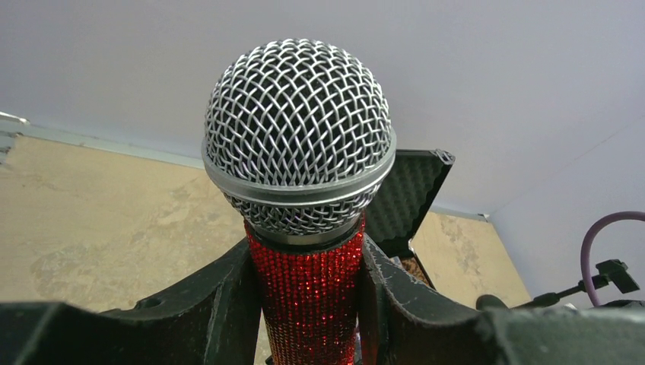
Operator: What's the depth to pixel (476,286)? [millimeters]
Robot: 772 millimeters.
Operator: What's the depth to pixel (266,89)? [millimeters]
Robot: 72 millimeters.
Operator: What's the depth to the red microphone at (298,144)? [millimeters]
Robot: 70 millimeters.
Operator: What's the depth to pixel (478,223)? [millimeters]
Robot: 948 millimeters.
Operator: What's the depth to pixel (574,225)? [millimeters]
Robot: 831 millimeters.
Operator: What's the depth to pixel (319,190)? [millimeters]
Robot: 72 millimeters.
